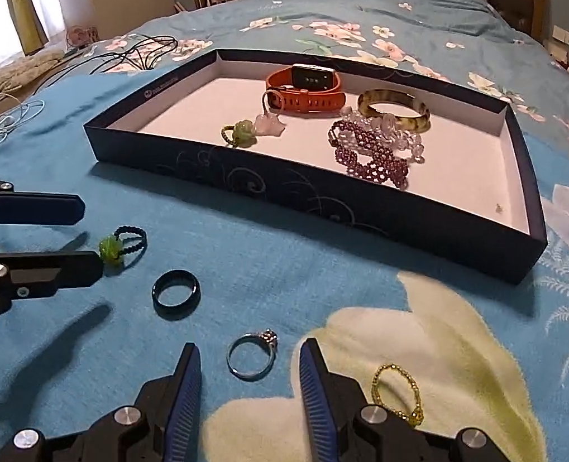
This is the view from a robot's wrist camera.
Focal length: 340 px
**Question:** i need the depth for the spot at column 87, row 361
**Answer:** 0.121 m

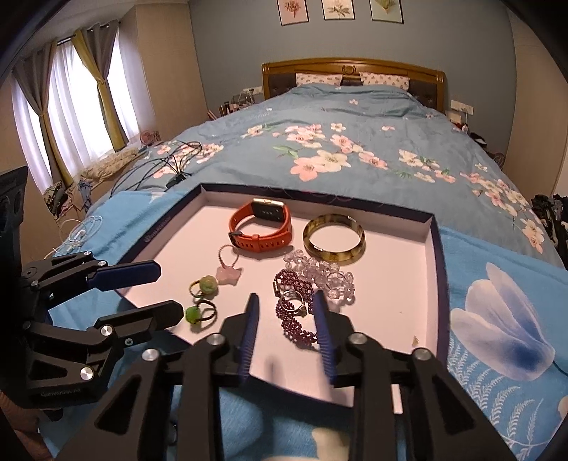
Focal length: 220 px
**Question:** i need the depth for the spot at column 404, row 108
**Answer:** 1.136 m

